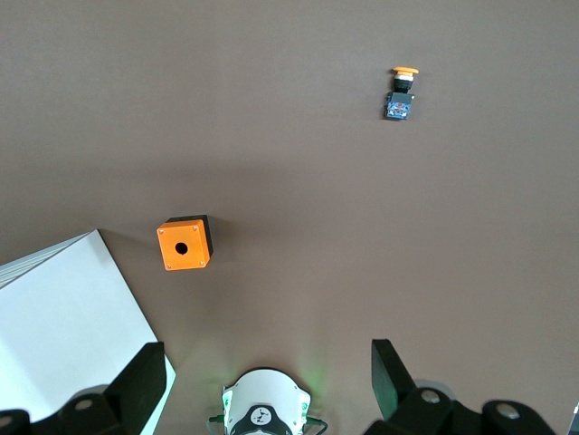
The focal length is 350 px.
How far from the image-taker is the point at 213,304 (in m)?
0.696

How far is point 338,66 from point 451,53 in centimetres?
18.0

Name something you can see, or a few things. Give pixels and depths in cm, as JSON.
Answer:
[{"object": "button", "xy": [401, 93], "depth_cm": 55.2}]

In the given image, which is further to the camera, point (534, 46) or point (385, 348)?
point (534, 46)

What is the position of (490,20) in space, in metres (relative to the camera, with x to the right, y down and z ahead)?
(0.309, -0.307, 0.537)

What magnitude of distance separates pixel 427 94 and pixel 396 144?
0.302 feet

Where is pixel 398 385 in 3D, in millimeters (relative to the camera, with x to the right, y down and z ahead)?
(35, 55, 114)

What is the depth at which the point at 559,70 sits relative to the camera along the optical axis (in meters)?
0.556

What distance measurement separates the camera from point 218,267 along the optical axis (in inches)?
26.43

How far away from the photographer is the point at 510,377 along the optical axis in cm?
73.6

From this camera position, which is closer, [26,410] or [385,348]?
[385,348]

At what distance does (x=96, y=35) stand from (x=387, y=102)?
482 mm

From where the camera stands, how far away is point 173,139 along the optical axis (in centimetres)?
60.0

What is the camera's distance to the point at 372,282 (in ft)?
2.214

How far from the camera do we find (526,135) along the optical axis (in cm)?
58.7

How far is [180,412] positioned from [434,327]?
586 millimetres

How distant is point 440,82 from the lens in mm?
566

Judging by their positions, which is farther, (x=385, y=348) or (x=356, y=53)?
(x=356, y=53)
